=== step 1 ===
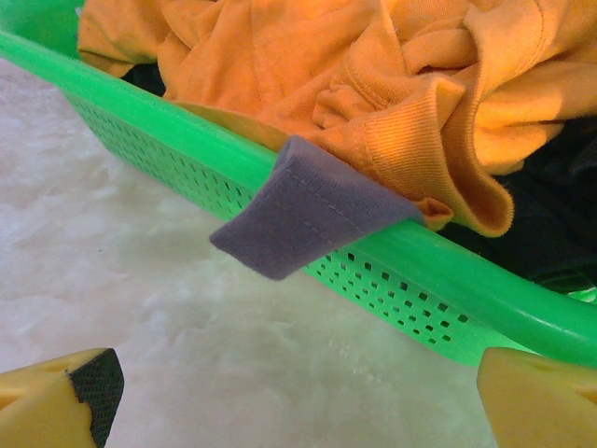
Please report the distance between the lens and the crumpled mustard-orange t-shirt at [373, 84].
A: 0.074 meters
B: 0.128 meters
B

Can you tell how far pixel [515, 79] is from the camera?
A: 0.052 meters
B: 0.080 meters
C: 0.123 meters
C

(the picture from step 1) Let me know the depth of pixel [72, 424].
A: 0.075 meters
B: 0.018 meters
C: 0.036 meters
A

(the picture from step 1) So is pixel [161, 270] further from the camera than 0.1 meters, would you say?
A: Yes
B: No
A

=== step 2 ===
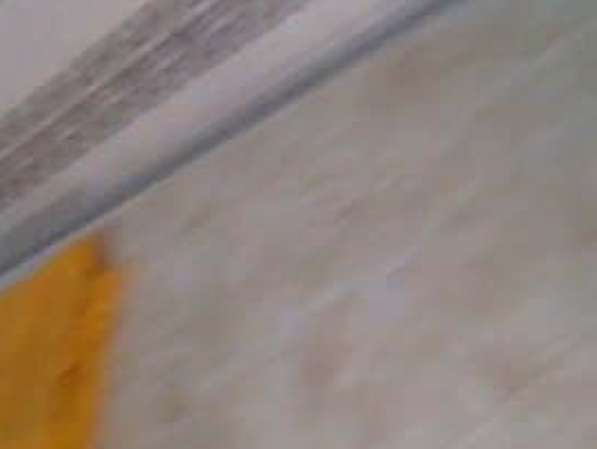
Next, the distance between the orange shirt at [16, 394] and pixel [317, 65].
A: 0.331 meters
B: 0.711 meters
A

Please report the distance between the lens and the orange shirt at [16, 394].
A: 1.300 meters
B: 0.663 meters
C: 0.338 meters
B

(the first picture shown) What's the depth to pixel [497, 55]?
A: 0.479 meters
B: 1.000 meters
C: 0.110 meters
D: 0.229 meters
C

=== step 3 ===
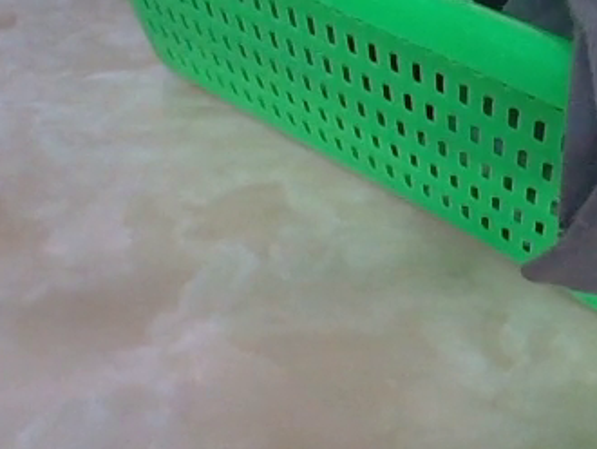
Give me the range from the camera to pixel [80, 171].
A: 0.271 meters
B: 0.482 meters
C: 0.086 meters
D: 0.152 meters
A

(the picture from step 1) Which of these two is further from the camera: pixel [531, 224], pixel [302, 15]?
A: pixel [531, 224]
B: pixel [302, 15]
B

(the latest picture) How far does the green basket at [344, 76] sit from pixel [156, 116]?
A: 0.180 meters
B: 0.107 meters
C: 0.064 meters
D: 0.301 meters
B

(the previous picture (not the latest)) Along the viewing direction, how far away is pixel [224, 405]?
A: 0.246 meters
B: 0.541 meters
B

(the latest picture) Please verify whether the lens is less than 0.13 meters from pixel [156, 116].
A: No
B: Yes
A

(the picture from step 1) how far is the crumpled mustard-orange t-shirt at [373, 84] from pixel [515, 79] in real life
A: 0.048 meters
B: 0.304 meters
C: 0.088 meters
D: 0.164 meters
A

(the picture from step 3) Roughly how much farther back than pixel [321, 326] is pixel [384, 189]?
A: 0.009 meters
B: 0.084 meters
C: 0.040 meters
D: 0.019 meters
C

